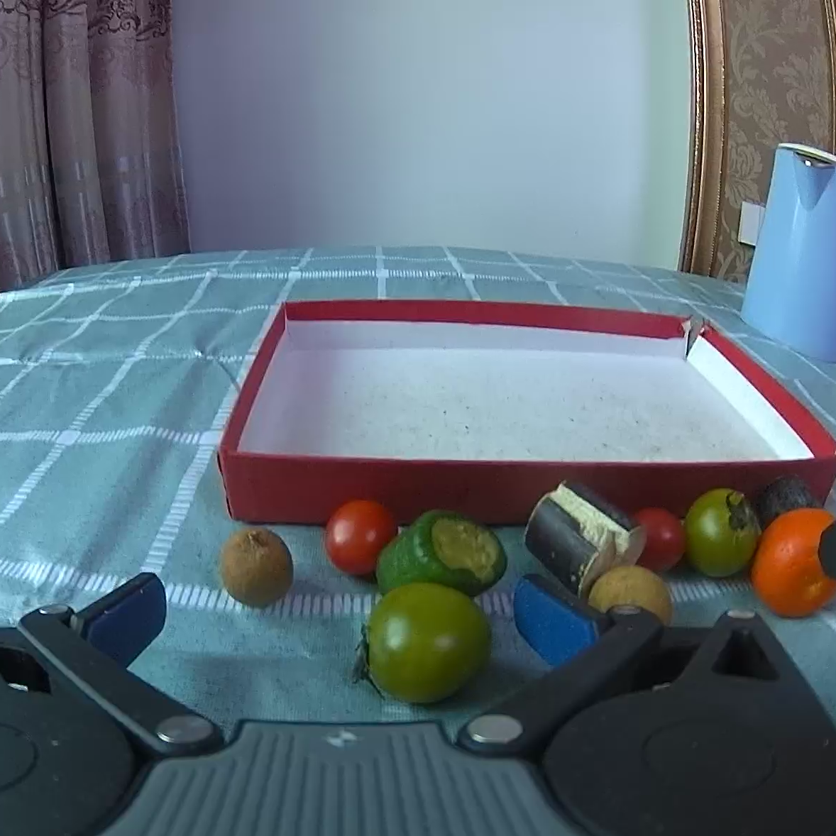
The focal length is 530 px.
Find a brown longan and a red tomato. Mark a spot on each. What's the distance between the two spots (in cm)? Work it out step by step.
Brown longan: at (255, 565), depth ≈ 16.5 cm
Red tomato: at (359, 535), depth ≈ 18.1 cm
Difference across the image ≈ 3.4 cm
Depth difference = 18.1 − 16.5 = 1.6 cm
Straight-line distance = √(difference across the image² + depth difference²) = √(3.4² + 1.6²) = 3.8 cm
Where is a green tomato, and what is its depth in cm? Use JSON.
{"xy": [426, 642], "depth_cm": 12.8}
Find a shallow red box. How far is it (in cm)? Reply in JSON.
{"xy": [526, 483], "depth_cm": 19.3}
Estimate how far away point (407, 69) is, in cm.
94.2
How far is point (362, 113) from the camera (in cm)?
102.7
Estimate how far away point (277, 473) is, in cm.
19.8
